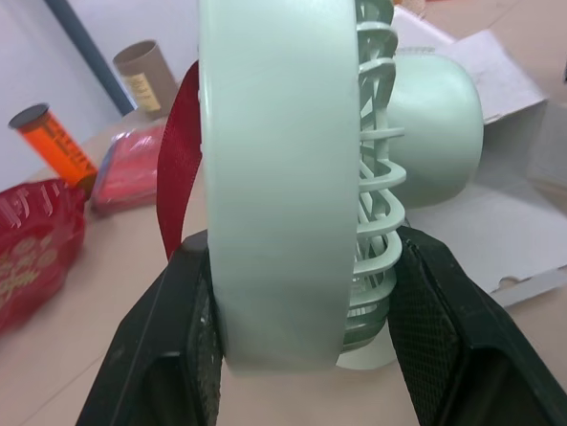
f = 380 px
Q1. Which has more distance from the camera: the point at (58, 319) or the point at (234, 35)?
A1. The point at (58, 319)

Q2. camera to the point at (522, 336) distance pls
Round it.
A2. 0.06 m

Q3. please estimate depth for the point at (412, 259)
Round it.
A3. 0.07 m

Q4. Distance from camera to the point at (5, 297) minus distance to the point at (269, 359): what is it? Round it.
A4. 0.30 m

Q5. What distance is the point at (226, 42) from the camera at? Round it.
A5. 0.06 m

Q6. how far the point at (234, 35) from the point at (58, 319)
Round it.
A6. 0.43 m

